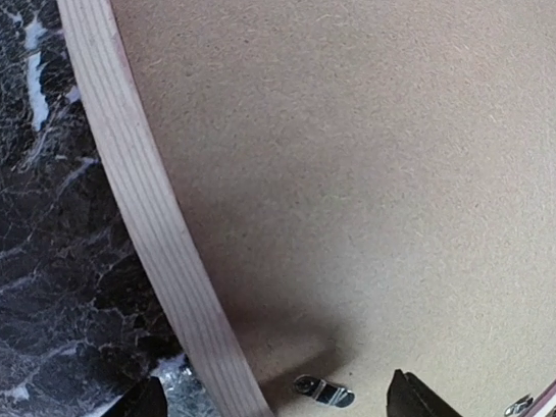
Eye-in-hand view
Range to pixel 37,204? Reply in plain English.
In this image, the depth of pixel 37,204 is roughly 92 millimeters.
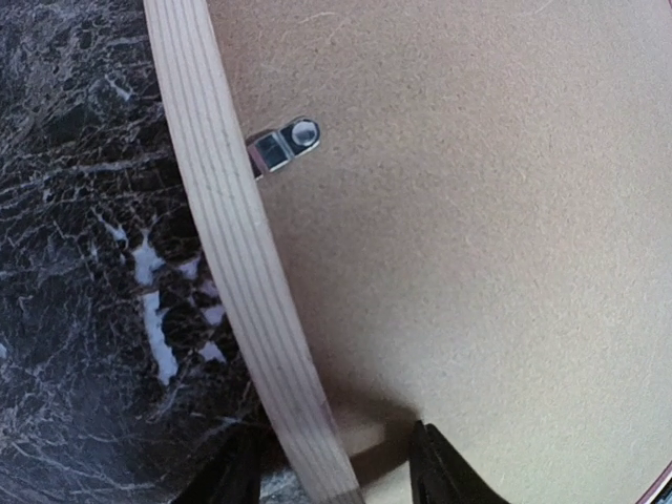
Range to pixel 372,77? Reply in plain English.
In this image, the depth of pixel 372,77 is roughly 88 millimeters.
